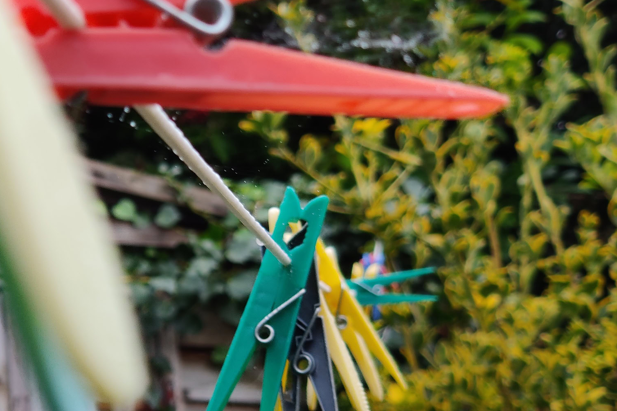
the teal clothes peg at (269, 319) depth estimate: 29.2cm
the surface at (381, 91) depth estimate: 22.7cm
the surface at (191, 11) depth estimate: 21.8cm
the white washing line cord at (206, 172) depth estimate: 24.2cm
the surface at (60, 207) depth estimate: 15.8cm
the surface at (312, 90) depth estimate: 22.4cm
